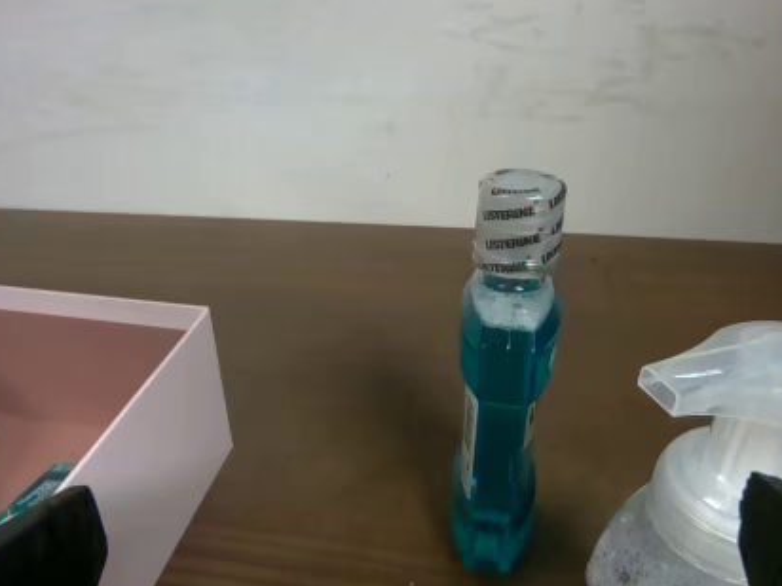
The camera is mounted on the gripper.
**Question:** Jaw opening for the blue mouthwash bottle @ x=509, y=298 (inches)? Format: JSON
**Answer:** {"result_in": 1.3}

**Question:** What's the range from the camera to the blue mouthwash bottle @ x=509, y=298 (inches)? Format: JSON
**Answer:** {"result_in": 8.5}

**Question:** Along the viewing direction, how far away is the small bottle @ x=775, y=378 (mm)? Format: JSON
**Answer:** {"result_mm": 138}

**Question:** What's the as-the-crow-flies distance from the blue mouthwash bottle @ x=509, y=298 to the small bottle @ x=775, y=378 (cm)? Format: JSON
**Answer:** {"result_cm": 9.3}

